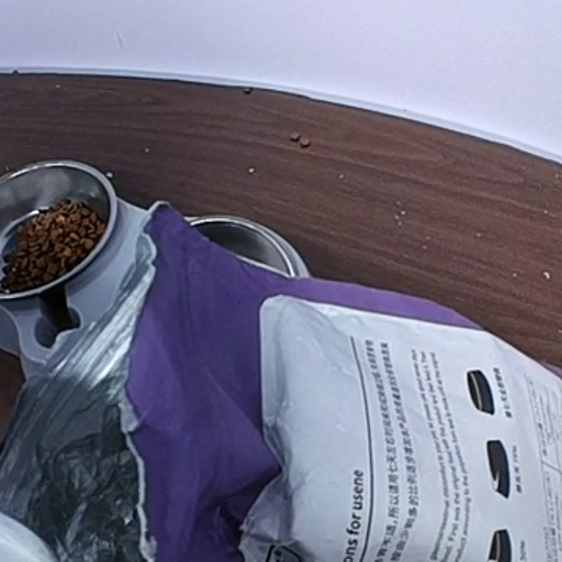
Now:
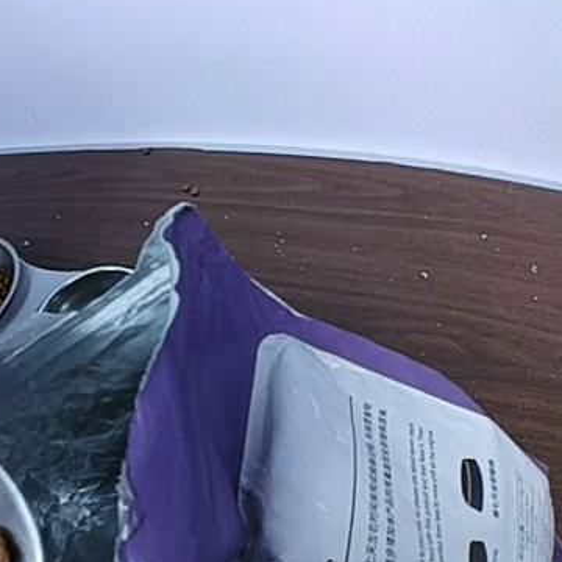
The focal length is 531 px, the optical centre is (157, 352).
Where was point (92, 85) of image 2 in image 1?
[193, 10]
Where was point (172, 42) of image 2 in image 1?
out of view
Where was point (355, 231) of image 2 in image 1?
[477, 215]
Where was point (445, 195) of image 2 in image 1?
out of view
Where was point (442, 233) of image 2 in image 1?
out of view
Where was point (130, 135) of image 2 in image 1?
[227, 70]
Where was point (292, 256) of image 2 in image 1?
[414, 232]
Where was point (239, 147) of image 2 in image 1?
[350, 101]
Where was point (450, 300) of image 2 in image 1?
out of view
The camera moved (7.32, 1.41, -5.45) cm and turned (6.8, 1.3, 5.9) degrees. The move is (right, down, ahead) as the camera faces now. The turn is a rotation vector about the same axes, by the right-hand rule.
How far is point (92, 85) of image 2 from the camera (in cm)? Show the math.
Match in image 1: (193, 10)
Lens distortion: too large to triangulate
Depth by eye ≈ 60.1 cm
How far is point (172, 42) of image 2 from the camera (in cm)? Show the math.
Match in image 1: out of view, so can't triangulate
Depth by eye ≈ 52.0 cm
